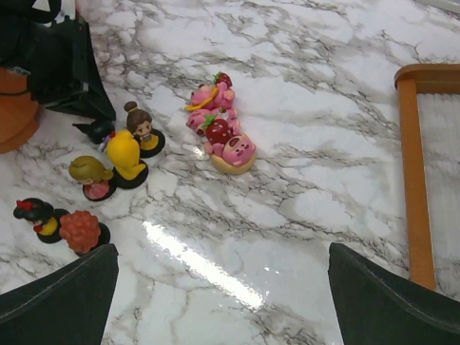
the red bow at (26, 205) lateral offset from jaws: Left by 0.22 m.
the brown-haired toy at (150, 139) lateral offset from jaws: Left by 0.10 m.
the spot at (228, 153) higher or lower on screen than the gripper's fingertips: Higher.
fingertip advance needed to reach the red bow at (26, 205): 0.18 m.
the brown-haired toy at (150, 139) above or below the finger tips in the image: Above.
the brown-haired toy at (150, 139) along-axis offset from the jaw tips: 0.29 m.
